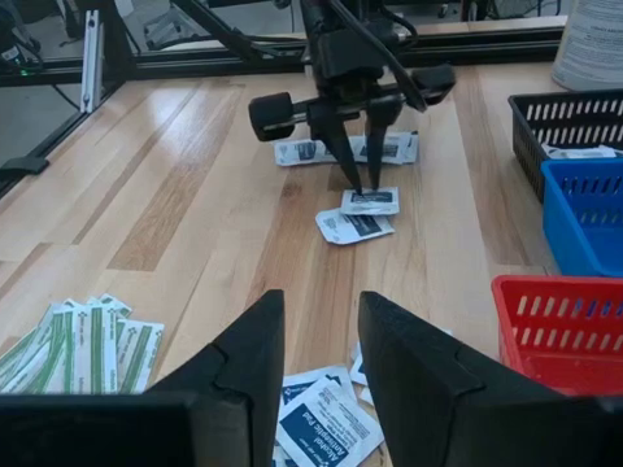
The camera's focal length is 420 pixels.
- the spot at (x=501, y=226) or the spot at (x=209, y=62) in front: The spot at (x=501, y=226).
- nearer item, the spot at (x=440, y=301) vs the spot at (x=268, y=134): The spot at (x=440, y=301).
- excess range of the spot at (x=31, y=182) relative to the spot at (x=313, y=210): 0.08 m.
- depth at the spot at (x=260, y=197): 0.40 m.
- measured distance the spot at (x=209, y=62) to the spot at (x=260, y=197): 0.35 m.
